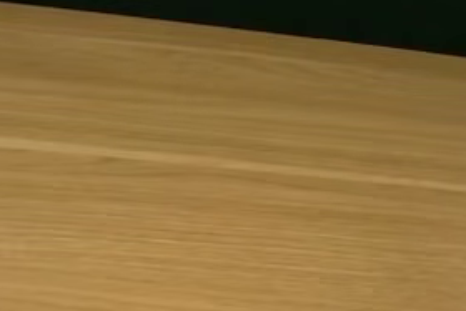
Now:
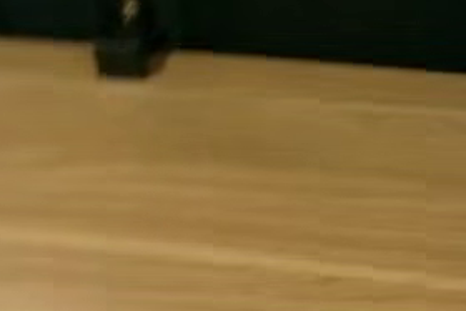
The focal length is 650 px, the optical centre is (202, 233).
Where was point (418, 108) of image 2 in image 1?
[205, 49]
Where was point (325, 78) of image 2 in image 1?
[117, 25]
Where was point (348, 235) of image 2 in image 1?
[133, 129]
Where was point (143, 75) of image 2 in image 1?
out of view
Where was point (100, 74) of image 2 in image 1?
out of view
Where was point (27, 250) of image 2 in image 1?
out of view
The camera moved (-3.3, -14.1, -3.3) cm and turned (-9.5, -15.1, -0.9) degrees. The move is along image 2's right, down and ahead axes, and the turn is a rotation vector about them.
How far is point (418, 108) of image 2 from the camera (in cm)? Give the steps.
In image 1: (205, 49)
Lens distortion: small
With the camera's turn undone = (205, 49) rotated by (9.5, 15.1, 0.9) degrees = (391, -83)
Disparity in y = -83 − 108 = -191 px
Pixels from centre = -83 − 233 = -316 px
Depth = (focal length × move down − pixels from centre × move ahead) ÷ disparity = (650 × (-14.1) − (-316) × (-3.3)) ÷ (-191) = (-9165 − 1042.8) ÷ (-191) = -10207.8 ÷ (-191) = 53.4 cm
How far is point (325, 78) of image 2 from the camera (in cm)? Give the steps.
In image 1: (117, 25)
Lens distortion: small
With the camera's turn undone = (117, 25) rotated by (9.5, 15.1, 0.9) degrees = (294, -103)
Disparity in y = -103 − 78 = -181 px
Pixels from centre = -103 − 233 = -336 px
Depth = (focal length × move down − pixels from centre × move ahead) ÷ disparity = (650 × (-14.1) − (-336) × (-3.3)) ÷ (-181) = (-9165 − 1108.8) ÷ (-181) = -10273.8 ÷ (-181) = 56.8 cm
